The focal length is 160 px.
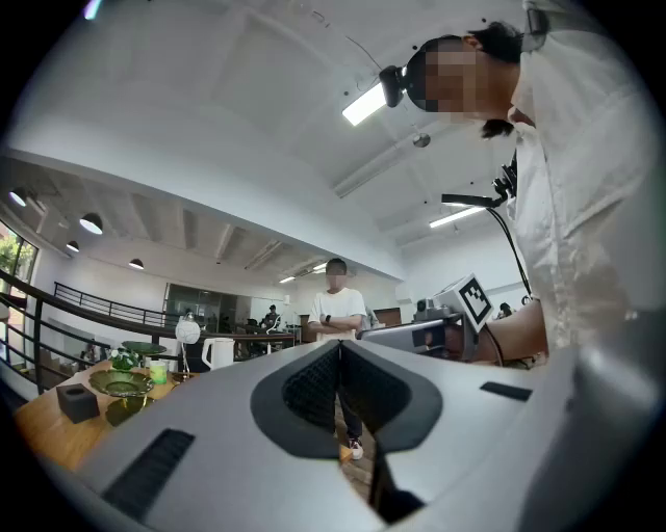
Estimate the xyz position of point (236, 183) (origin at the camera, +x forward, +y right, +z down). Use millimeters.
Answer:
(1547, -1148, -955)

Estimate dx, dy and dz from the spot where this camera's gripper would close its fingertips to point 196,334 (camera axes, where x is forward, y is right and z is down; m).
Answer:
(0.507, -0.723, 0.306)

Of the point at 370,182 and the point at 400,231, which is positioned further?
the point at 400,231

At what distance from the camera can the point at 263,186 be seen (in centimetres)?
180.9

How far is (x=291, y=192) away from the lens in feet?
6.95

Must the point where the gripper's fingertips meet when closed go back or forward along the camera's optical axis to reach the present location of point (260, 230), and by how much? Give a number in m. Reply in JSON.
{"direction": "forward", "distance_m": 1.627}

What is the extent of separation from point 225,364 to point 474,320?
1.18m

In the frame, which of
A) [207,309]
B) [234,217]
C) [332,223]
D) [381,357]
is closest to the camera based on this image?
[381,357]

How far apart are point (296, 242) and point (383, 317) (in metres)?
3.44

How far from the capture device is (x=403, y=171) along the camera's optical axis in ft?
7.76

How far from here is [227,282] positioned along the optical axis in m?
5.01

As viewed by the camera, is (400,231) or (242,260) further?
(242,260)

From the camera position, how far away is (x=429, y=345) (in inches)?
6.05

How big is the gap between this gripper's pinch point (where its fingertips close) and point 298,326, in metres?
6.12

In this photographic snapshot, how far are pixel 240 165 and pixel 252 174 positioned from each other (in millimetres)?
184

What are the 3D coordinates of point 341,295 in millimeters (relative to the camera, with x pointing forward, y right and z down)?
(1290, 57, 258)

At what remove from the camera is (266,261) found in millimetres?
5441

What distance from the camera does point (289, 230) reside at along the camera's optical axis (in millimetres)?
1930

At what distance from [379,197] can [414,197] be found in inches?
29.86

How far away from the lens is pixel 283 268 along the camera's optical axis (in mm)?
5834

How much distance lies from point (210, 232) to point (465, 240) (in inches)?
267.64

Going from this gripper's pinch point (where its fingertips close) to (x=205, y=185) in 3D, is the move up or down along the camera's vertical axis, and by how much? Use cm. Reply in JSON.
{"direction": "up", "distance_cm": 88.7}

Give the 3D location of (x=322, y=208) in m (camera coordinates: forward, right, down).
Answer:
(2.506, -0.212, -0.934)

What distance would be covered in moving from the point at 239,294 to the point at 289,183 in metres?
4.74

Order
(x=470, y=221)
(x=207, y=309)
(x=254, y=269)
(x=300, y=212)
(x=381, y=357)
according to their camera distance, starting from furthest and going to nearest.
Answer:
1. (x=254, y=269)
2. (x=207, y=309)
3. (x=470, y=221)
4. (x=300, y=212)
5. (x=381, y=357)

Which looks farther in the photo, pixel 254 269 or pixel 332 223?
pixel 254 269

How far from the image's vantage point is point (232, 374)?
0.191 ft
